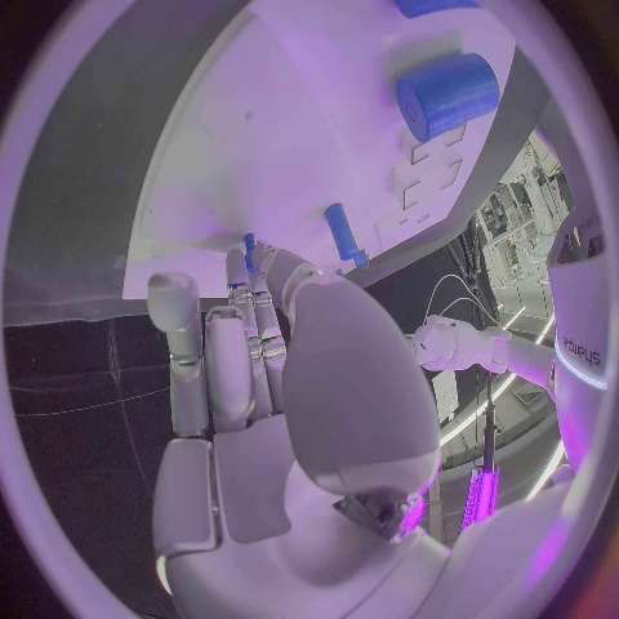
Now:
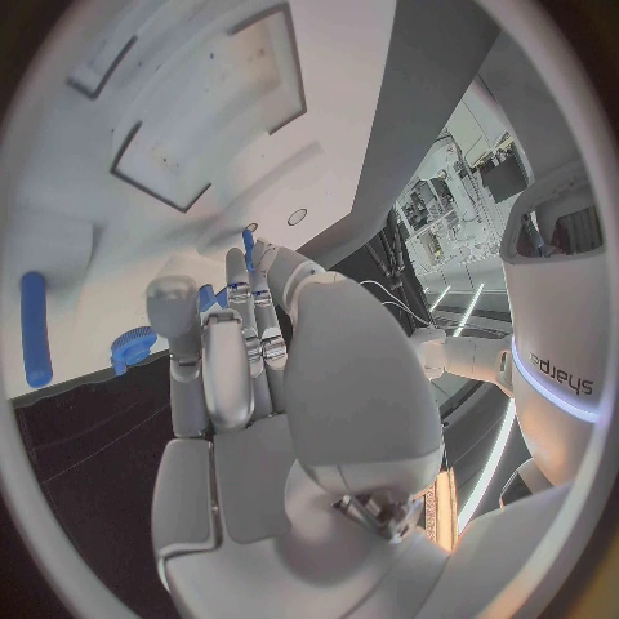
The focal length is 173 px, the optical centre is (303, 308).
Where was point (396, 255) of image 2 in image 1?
[474, 259]
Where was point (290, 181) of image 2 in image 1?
[428, 200]
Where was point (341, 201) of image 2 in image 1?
[443, 210]
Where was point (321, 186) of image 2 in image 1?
[438, 202]
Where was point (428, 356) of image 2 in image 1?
[495, 351]
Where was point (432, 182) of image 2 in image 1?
[512, 187]
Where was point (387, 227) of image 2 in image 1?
[467, 230]
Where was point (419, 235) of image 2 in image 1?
[498, 243]
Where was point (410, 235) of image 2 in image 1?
[488, 242]
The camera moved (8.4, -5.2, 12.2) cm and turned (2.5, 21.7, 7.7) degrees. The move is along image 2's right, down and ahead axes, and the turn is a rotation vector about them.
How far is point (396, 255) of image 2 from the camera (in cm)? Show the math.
In image 1: (474, 259)
Lens distortion: too large to triangulate
Depth ~ 63.8 cm
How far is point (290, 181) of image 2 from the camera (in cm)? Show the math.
In image 1: (428, 200)
Lens distortion: too large to triangulate
Depth ~ 11.5 cm
